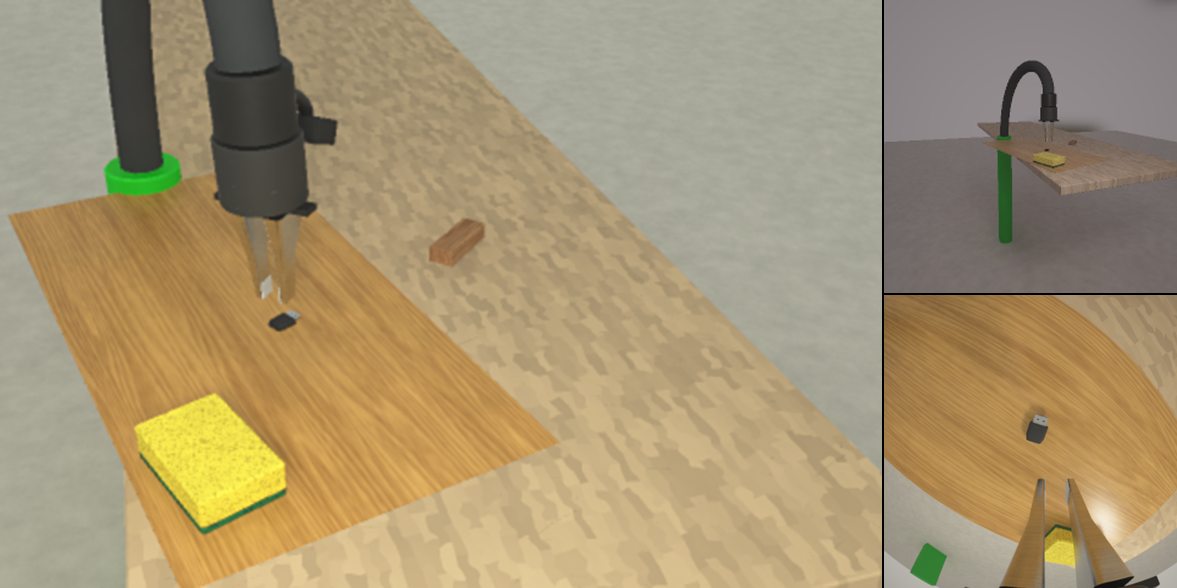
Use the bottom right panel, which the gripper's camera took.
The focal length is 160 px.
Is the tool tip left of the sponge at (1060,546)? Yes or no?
Yes
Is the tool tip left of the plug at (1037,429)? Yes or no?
No
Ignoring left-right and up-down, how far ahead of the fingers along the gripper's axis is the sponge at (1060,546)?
2.0 centimetres.
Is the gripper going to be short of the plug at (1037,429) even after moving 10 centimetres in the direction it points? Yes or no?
No
